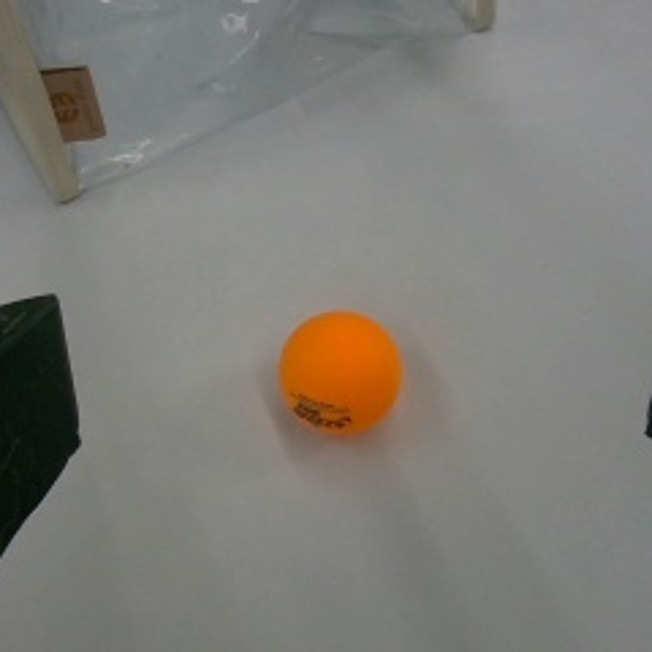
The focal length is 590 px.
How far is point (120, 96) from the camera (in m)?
0.293
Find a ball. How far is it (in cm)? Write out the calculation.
Pixel: (338, 373)
Opposite edges: (278, 372), (400, 372)
Apparent size = 400 - 278 = 122 px
Real size ~ 3.8 cm
Depth = focal length * real size / apparent size = 590 * 3.8 / 122 = 18.4 cm
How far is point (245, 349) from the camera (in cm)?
22.1
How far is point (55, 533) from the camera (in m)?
0.190
